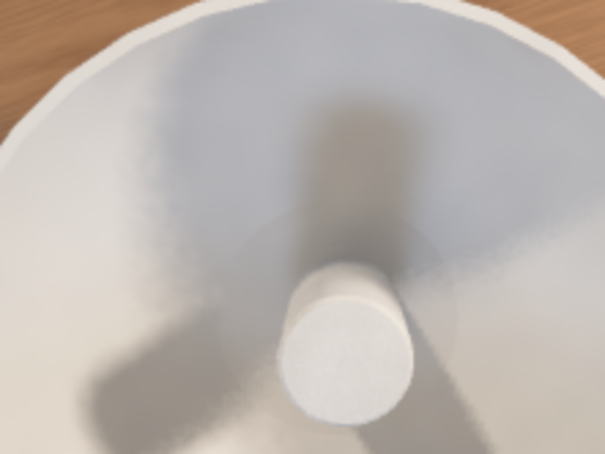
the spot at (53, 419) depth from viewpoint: 0.236 metres
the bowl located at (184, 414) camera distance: 0.264 metres
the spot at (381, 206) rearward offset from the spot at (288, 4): 0.071 metres
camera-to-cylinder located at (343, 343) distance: 0.208 metres
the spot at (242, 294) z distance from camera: 0.264 metres
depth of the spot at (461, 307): 0.261 metres
